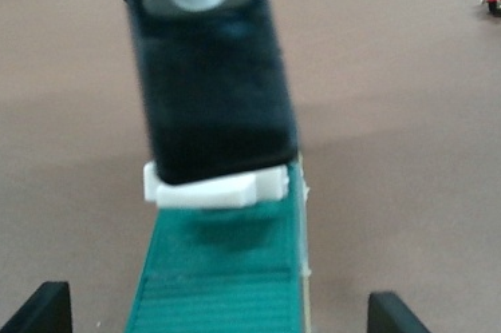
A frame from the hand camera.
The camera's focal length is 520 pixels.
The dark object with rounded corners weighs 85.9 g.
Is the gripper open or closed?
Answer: open
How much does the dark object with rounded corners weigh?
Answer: 85.9 g
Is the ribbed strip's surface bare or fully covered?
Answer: partly covered
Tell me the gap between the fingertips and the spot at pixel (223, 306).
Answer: Something like 4.1 centimeters.
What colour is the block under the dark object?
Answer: white
